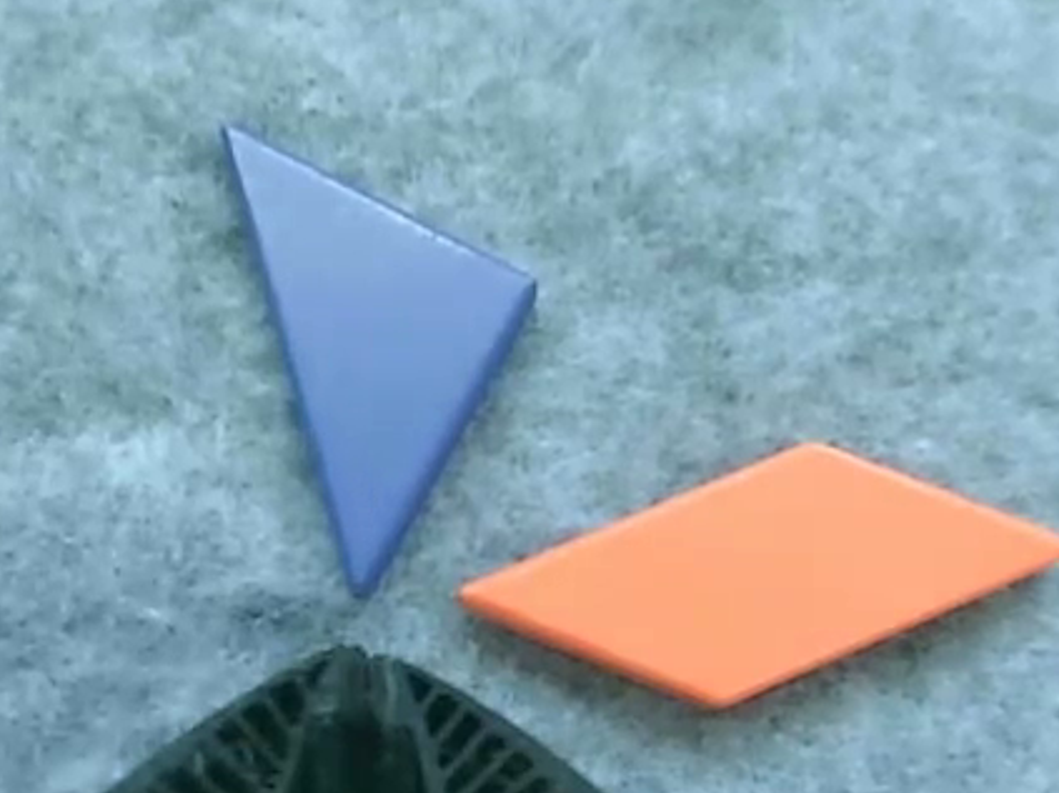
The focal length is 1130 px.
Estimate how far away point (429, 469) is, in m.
0.140
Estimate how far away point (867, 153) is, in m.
0.155
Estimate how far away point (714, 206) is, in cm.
15.3
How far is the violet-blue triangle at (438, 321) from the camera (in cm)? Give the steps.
Real size ~ 3.3 cm
Edges: (285, 364), (533, 295)
Apparent size = sqrt((533 - 285)**2 + (364 - 295)**2) = 257 px
Depth = focal length * real size / apparent size = 1130 * 3.3 / 257 = 14.5 cm
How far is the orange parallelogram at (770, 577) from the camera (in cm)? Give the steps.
Real size ~ 2.5 cm
Edges: (727, 473), (810, 671)
Apparent size = sqrt((810 - 727)**2 + (671 - 473)**2) = 215 px
Depth = focal length * real size / apparent size = 1130 * 2.5 / 215 = 13.1 cm
